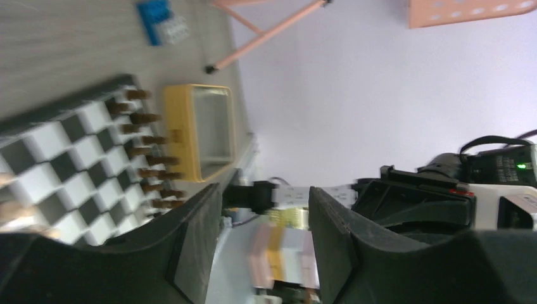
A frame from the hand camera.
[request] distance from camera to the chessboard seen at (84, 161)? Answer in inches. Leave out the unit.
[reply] 12.5
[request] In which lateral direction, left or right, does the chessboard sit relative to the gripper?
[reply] left
